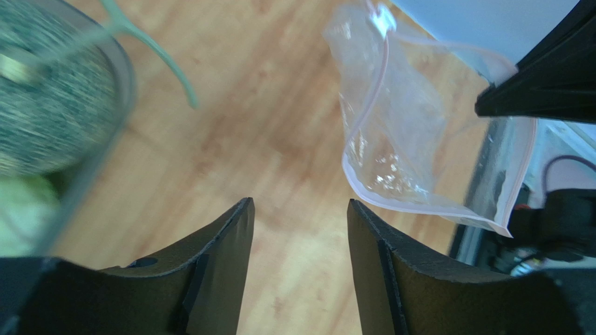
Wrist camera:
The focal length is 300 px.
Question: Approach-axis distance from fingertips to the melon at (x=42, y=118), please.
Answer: roughly 0.062 m

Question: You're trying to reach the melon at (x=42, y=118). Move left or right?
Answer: left

